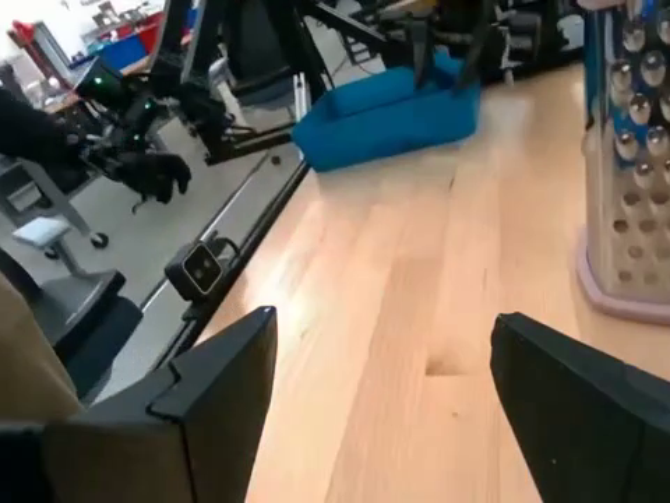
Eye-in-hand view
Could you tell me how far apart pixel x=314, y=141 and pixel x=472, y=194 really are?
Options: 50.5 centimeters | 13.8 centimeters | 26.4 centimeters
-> 26.4 centimeters
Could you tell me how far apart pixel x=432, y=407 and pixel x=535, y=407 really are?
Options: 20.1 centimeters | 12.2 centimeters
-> 20.1 centimeters
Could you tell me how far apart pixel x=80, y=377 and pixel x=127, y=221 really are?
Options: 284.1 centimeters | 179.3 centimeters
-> 284.1 centimeters
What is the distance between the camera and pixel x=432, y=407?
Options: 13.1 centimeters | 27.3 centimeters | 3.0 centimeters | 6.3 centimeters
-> 27.3 centimeters
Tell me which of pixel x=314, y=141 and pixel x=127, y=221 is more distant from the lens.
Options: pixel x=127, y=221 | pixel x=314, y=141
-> pixel x=127, y=221
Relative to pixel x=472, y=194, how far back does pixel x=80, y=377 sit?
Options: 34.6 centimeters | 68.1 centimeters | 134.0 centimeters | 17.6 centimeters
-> 68.1 centimeters
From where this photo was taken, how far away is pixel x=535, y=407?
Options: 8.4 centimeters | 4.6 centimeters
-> 8.4 centimeters
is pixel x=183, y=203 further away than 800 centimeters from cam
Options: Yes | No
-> No
